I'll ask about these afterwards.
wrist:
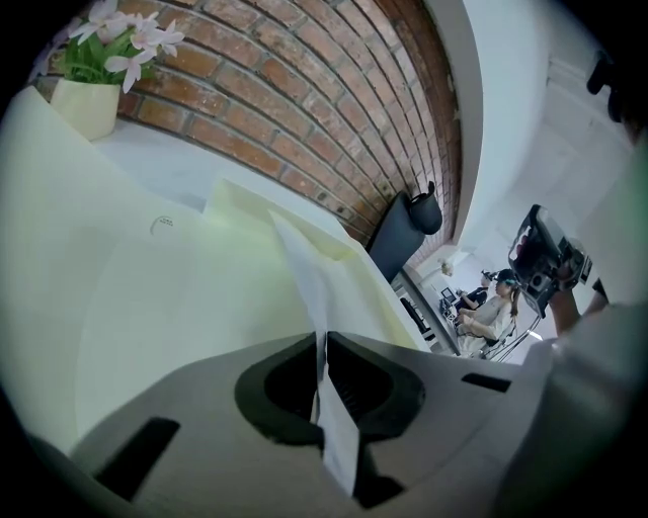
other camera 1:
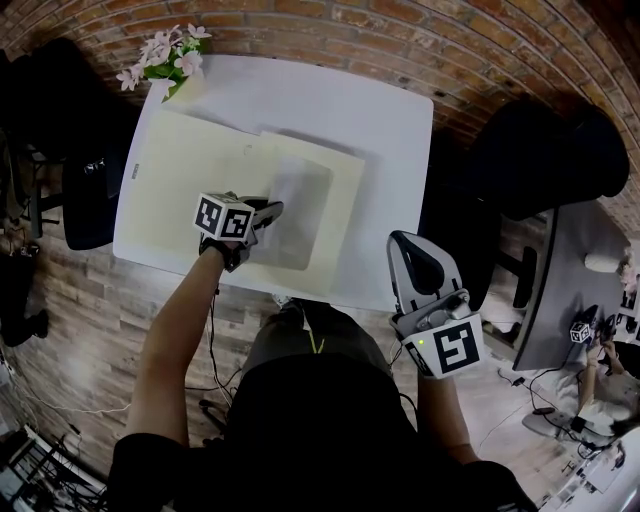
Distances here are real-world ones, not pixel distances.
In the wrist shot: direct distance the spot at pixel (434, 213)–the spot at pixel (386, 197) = 28.8 centimeters
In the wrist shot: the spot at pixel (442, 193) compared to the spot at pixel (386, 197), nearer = The spot at pixel (386, 197)
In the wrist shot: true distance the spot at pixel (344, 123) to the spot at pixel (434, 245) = 177.0 centimeters
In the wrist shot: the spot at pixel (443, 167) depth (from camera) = 61.0 centimeters
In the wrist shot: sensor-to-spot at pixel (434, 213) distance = 65.5 centimeters
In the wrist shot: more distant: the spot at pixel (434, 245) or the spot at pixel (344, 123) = The spot at pixel (434, 245)
